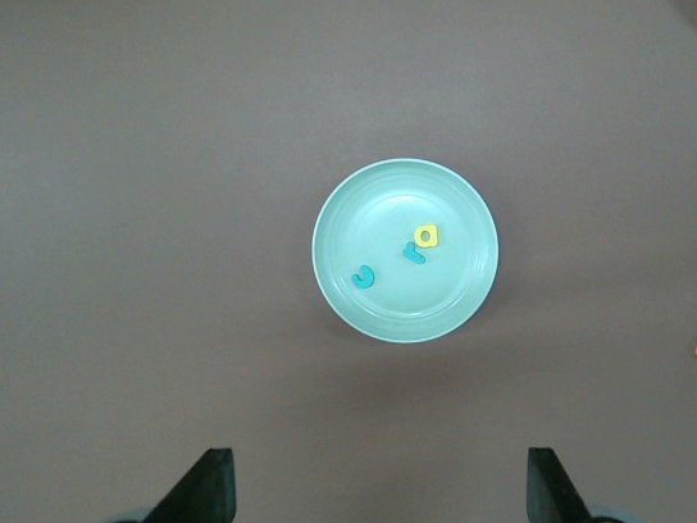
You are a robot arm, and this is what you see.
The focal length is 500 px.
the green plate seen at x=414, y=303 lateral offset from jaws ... Right: 1cm
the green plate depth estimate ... 55cm
